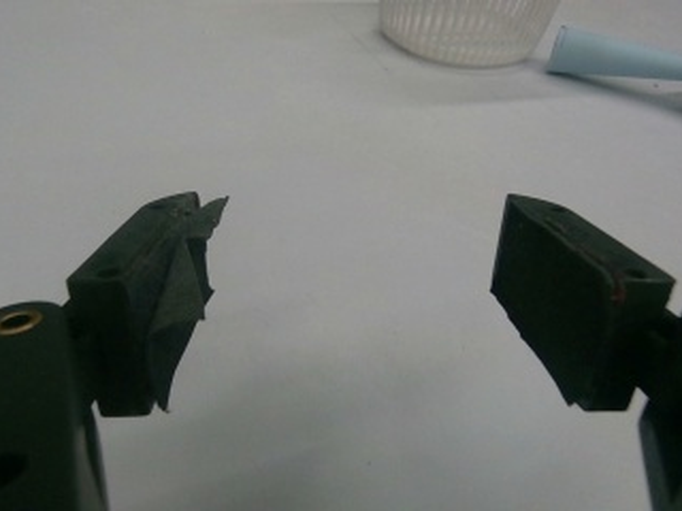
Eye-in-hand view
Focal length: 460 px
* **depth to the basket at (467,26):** 30.9 cm
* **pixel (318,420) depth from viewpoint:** 13.9 cm
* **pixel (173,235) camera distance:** 8.9 cm
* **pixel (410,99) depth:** 29.2 cm
